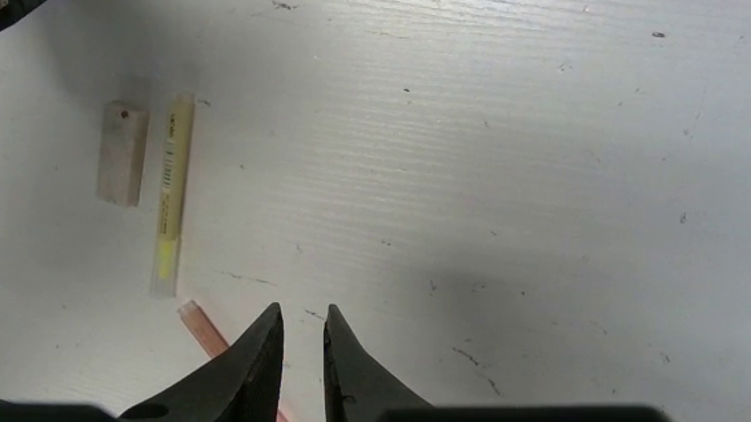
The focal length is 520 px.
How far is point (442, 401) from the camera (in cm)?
27.9
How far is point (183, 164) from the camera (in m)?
0.270
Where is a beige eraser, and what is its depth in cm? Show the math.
Location: (125, 123)
Edge pixels: (115, 202), (127, 105)
Span in pixels = √((127 - 115)² + (202 - 105)²) = 98 px
Real span ≈ 5.4 cm
Distance from the camera = focal length · real span / span in pixels = 520 · 5.4 / 98 = 28.7 cm
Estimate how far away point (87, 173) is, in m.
0.300
